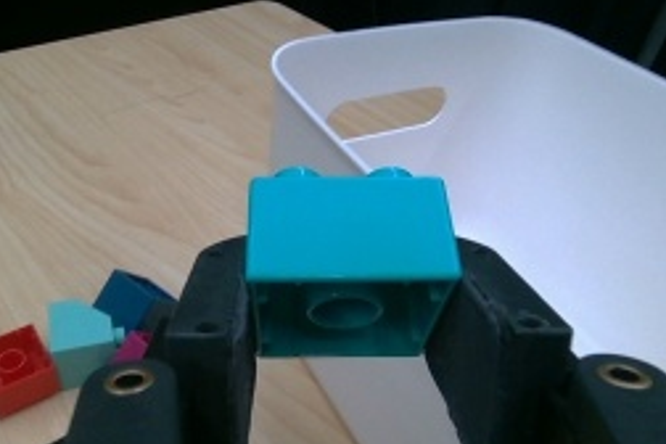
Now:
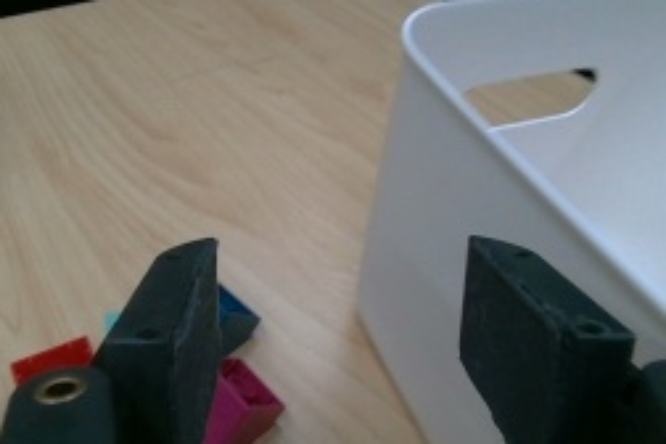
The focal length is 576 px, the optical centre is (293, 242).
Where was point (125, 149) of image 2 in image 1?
[62, 174]
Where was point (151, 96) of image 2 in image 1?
[85, 128]
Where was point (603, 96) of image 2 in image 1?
[453, 110]
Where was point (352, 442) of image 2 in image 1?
[263, 399]
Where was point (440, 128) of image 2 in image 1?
[299, 131]
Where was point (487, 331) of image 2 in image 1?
on the gripper
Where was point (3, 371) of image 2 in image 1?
out of view
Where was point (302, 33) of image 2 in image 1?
[221, 69]
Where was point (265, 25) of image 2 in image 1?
[187, 63]
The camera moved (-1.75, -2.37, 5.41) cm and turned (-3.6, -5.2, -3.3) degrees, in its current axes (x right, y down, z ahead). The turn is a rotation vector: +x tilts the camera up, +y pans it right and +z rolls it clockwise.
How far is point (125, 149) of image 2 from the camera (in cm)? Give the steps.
Same point in image 1: (62, 174)
Lens distortion: small
Corrected for the turn = (62, 174) rotated by (3.6, 5.2, 3.3) degrees = (124, 128)
Disparity in y = 128 − 149 = -21 px
Pixels from centre = 128 − 242 = -114 px
Depth = (focal length × move down − pixels from centre × move ahead) / disparity = (576 × (-2.37) − (-114) × 5.41) / (-21) = (-1365.12 − (-616.74)) / (-21) = -748.38 / (-21) = 35.6 cm
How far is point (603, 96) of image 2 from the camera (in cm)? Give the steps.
Same point in image 1: (453, 110)
Lens distortion: small
Corrected for the turn = (453, 110) rotated by (3.6, 5.2, 3.3) degrees = (523, 78)
Disparity in x = 523 − 603 = -80 px
Pixels from centre = 523 − 293 = 230 px
Depth = (focal length × move right − pixels from centre × move ahead) / disparity = (576 × (-1.75) − 230 × 5.41) / (-80) = (-1008 − 1244.3) / (-80) = -2252.3 / (-80) = 28.2 cm
